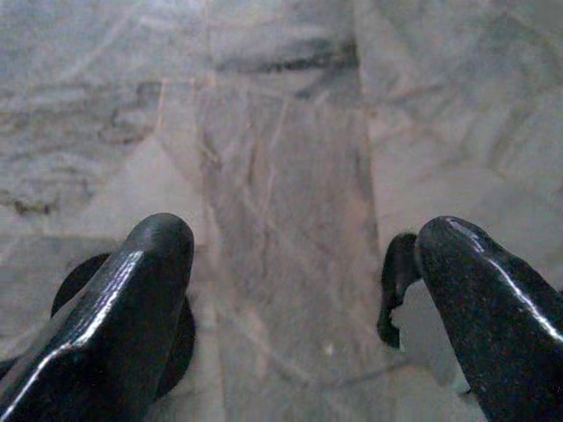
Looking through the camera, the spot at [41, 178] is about 71 centimeters away.
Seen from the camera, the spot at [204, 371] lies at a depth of 66 centimeters.
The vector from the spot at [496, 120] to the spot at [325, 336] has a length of 48 centimeters.
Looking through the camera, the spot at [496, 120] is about 61 centimeters away.
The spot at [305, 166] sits 64 centimeters from the camera.
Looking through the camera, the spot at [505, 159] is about 61 centimeters away.
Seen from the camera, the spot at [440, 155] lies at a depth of 62 centimeters.
